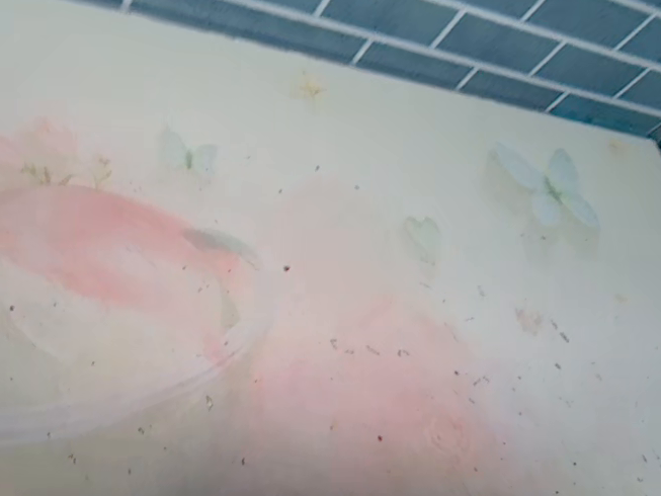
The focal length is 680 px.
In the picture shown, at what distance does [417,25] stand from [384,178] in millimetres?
161

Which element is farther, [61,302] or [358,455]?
[358,455]

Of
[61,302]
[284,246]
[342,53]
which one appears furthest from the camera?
[342,53]

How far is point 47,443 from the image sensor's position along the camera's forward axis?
303mm

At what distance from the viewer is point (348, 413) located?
43.5 cm

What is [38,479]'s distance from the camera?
0.291 m

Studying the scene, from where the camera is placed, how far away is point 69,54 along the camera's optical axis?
461 millimetres

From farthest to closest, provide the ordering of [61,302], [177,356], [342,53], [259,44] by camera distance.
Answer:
1. [342,53]
2. [259,44]
3. [177,356]
4. [61,302]

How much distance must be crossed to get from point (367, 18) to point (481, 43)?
0.410 ft

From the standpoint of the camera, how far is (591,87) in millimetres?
849

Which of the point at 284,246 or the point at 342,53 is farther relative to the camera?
the point at 342,53

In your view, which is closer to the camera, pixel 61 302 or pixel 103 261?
pixel 61 302

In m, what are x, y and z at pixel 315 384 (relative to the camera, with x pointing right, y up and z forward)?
(-0.009, -0.079, 0.432)

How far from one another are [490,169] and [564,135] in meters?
0.143

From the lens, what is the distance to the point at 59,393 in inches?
12.71

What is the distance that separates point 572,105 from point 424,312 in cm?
40.5

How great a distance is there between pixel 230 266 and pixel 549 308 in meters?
0.294

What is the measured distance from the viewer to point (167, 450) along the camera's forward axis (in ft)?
1.126

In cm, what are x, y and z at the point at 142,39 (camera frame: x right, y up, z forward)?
(-13.5, 13.5, 51.2)

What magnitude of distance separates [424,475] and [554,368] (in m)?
0.179

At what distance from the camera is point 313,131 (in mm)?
569

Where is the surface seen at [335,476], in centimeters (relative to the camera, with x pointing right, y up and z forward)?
(0.5, -12.4, 40.2)

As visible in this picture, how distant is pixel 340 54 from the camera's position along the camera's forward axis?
2.236ft
